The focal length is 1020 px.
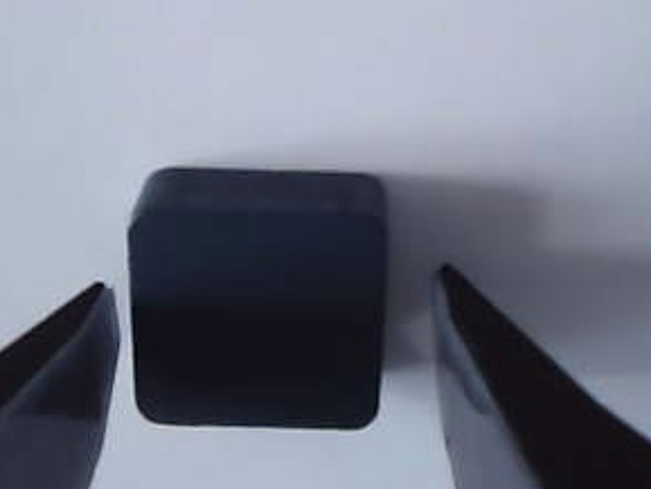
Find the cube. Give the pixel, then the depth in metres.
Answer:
(255, 298), 0.120 metres

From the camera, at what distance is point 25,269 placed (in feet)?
0.47

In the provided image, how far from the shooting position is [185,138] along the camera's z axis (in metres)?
0.13

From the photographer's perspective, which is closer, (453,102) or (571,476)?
(571,476)

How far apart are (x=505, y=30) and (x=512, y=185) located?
2.2cm

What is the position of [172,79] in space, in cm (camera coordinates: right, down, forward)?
(-2.0, -2.1, 13.0)

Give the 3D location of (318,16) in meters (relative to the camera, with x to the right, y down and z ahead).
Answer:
(-0.001, -0.028, 0.126)

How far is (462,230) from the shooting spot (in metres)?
0.14

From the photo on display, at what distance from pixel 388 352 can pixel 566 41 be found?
0.05m

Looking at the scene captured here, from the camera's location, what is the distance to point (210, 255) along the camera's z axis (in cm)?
11.9

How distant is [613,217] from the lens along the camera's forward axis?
139mm

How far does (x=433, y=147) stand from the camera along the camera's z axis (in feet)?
0.44

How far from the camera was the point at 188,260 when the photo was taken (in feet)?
0.39

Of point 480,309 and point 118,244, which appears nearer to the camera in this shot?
point 480,309

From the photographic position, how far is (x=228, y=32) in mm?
127

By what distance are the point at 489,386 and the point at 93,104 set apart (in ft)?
0.22

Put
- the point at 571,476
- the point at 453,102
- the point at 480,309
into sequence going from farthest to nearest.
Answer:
1. the point at 453,102
2. the point at 480,309
3. the point at 571,476
